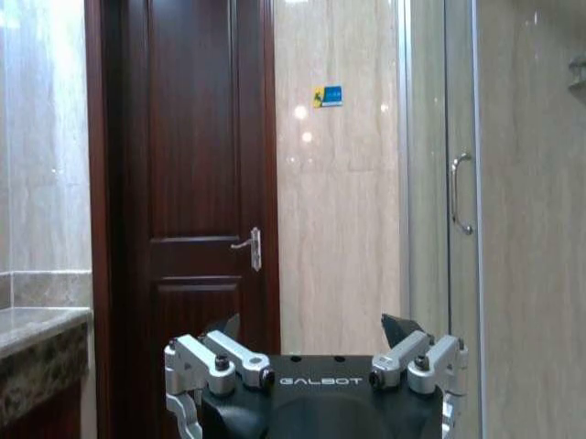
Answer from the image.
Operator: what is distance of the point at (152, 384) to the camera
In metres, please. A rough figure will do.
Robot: 1.4 meters
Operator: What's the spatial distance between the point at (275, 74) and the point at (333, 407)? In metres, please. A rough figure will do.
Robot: 1.3 meters
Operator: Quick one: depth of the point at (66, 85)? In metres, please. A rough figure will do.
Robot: 1.3 meters
